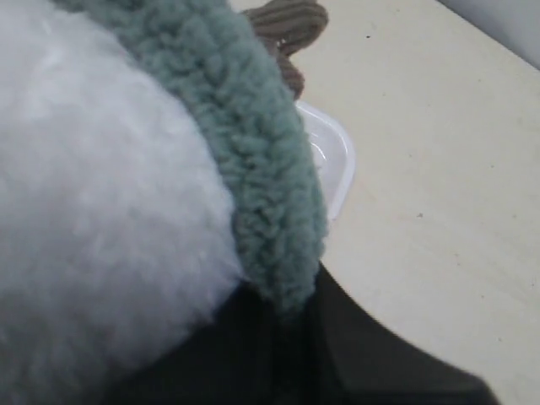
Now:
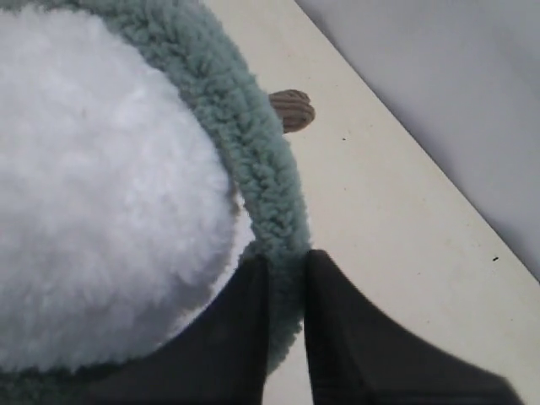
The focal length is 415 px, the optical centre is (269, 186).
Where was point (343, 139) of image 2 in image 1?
[370, 39]
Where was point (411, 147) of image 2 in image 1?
[453, 23]
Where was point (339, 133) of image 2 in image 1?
[364, 33]
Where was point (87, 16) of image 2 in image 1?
out of view
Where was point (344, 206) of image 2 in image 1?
[390, 117]
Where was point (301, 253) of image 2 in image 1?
moved
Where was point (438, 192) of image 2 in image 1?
[497, 69]
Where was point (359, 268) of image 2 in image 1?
[424, 183]
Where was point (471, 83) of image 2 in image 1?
out of view
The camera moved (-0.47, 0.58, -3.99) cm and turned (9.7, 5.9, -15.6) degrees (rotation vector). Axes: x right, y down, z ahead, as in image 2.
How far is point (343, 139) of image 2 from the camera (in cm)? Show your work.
Same point in image 1: (370, 39)
Lens distortion: small
Corrected for the turn = (370, 39) rotated by (-9.7, -5.9, 15.6) degrees = (347, 140)
Shift in x = 347 - 343 = 4 px, too small to triangulate
Depth: about 36.6 cm
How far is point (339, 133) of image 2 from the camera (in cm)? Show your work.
Same point in image 1: (364, 33)
Lens distortion: small
Corrected for the turn = (364, 33) rotated by (-9.7, -5.9, 15.6) degrees = (343, 134)
Shift in x = 343 - 339 = 4 px, too small to triangulate
Depth: about 36.3 cm
